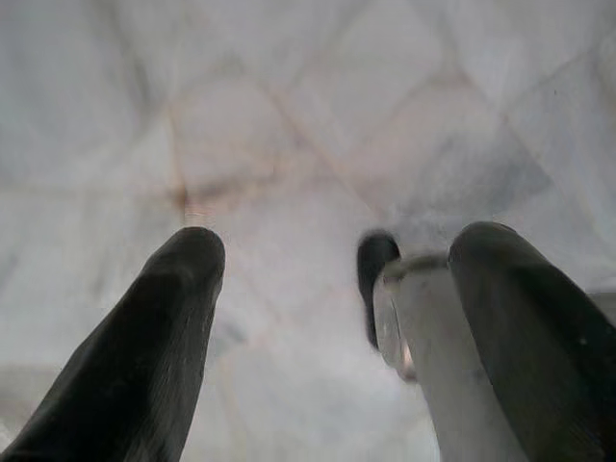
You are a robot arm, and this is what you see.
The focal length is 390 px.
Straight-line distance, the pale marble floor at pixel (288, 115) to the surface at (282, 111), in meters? roughly 0.011 m
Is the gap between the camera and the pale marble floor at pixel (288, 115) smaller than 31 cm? no
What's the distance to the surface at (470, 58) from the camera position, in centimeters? roughly 58.7 cm
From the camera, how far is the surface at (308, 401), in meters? roughly 0.639 m
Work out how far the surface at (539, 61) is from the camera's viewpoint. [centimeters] roughly 58.8 cm
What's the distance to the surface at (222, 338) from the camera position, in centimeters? roughly 63.5 cm
